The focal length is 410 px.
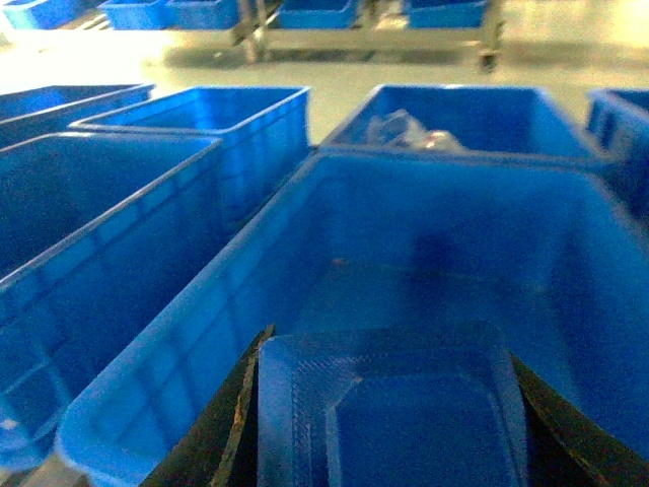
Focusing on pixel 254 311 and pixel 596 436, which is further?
pixel 254 311

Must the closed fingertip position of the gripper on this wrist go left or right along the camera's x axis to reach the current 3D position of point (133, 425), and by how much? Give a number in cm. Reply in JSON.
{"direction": "left", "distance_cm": 11.5}

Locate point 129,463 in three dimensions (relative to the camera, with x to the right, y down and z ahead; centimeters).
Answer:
(-8.7, 8.9, 17.4)

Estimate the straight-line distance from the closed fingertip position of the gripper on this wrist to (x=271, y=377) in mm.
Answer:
36

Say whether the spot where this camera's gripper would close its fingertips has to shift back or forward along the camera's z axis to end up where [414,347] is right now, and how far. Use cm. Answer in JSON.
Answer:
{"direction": "back", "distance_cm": 2.8}

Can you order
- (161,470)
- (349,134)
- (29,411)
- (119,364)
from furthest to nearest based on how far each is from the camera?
1. (349,134)
2. (29,411)
3. (119,364)
4. (161,470)

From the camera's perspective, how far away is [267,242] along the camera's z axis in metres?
0.367

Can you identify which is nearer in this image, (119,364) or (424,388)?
(424,388)

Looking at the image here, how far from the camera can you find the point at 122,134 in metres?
0.638

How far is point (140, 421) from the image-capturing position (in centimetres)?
22.3

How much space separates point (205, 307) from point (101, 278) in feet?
0.524

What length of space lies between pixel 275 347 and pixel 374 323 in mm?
412

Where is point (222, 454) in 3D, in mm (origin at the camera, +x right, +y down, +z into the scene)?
(-17, 30, 61)

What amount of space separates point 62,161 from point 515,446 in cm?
77.1

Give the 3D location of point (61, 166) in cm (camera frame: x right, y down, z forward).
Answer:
(-43.8, -14.0, 65.6)

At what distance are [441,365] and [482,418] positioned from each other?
0.035 feet

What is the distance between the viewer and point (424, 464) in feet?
0.208

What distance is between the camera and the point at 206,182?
549 millimetres

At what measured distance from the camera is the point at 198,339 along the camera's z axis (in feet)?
0.896

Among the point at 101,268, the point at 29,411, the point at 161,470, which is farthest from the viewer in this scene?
the point at 101,268

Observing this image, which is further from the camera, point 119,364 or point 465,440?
point 119,364

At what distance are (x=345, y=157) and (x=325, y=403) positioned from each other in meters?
0.459

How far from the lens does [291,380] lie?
0.069 m

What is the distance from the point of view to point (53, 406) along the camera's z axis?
1.118 ft

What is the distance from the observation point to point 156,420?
237 millimetres

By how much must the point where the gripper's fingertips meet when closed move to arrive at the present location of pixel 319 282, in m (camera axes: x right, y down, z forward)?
(-0.026, 0.015, 0.434)
